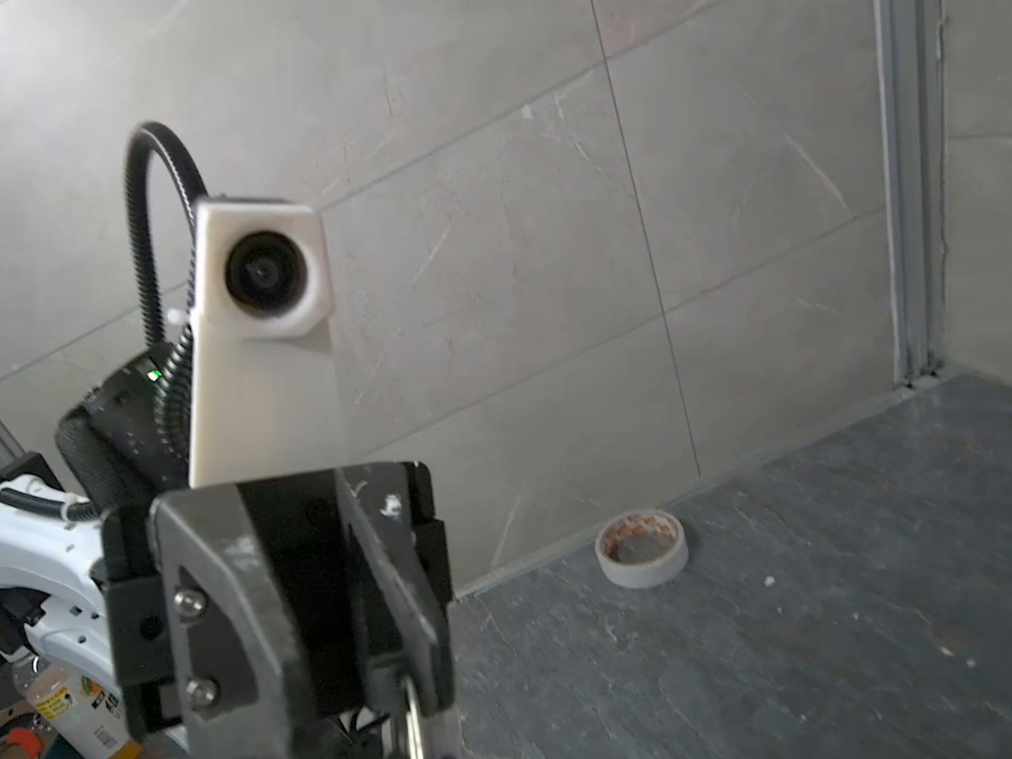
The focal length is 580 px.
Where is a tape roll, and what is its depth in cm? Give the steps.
Pixel: (642, 548)
Edge pixels: (600, 562), (683, 535)
Size in the image = sqrt((683 - 600)^2 + (562 - 535)^2) = 87 px
Physical size ≈ 9.1 cm
Distance = focal length * physical size / size in the image = 580 * 9.1 / 87 = 60.7 cm
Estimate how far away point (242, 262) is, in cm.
15.4
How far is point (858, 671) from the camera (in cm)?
43.3
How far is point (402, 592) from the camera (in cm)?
11.8
